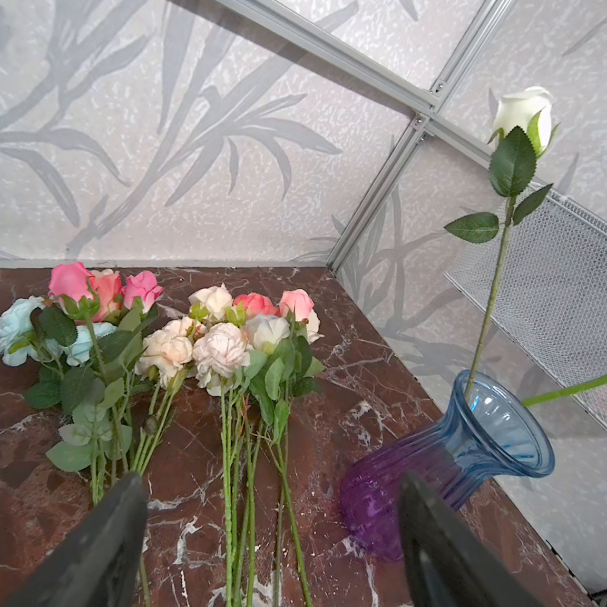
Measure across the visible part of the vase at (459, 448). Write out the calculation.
Physical span ≈ 23.3 cm
Opposite edges: (342, 515), (527, 410)
Span in pixels = √((527 - 342)² + (515 - 410)²) = 213 px
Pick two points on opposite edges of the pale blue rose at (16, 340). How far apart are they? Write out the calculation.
Physical span ≈ 7.0 cm
Opposite edges: (15, 365), (19, 298)
Span in pixels = √((19 - 15)² + (365 - 298)²) = 67 px
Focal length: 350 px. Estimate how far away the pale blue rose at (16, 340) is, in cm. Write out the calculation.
Depth = focal length × physical span / span in pixels = 350 × 7.0 / 67 = 36.6 cm
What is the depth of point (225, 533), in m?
0.366
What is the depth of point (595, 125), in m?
0.548
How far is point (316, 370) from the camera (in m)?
0.514
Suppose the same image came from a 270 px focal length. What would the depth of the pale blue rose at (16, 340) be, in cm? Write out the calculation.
Depth = focal length × physical span / span in pixels = 270 × 7.0 / 67 = 28.2 cm
